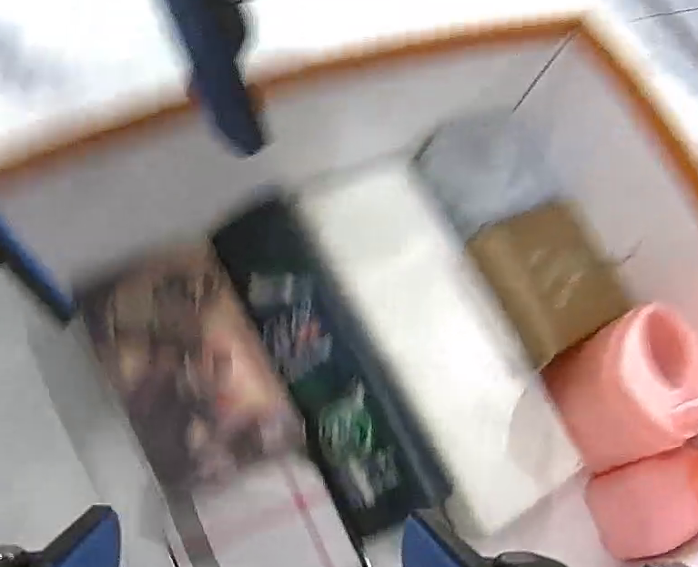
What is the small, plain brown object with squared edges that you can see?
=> A small box
I'd like the distance from the camera to the spot at (330, 386). Give it in millimetres. Just the number.
=> 245
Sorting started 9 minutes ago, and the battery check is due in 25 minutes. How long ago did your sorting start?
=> 9 minutes ago
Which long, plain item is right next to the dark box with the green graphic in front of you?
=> The white box
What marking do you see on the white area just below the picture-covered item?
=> Red stripes
